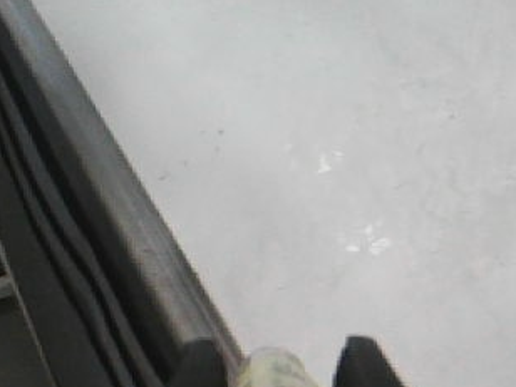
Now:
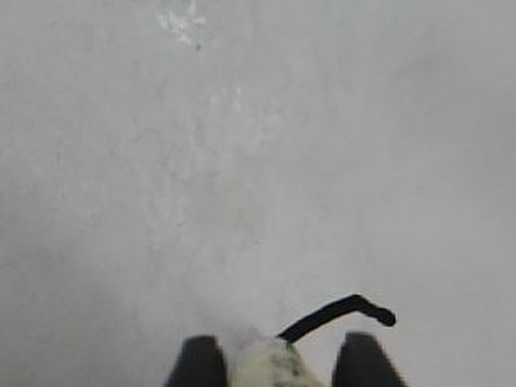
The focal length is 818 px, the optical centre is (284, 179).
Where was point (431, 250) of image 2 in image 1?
out of view
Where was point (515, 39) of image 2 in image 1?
out of view
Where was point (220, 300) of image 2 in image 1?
[470, 311]
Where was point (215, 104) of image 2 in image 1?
[465, 159]
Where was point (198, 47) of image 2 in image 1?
[451, 117]
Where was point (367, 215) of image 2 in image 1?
out of view
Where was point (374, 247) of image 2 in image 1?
out of view
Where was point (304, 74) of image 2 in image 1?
out of view
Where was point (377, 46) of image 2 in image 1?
out of view
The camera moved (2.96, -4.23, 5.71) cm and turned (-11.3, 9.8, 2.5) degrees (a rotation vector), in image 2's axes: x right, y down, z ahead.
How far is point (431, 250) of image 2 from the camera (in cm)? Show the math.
Same point in image 1: out of view, so can't triangulate
Depth ≈ 18.8 cm
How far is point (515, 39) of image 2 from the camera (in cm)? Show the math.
Same point in image 1: out of view, so can't triangulate
Depth ≈ 18.6 cm
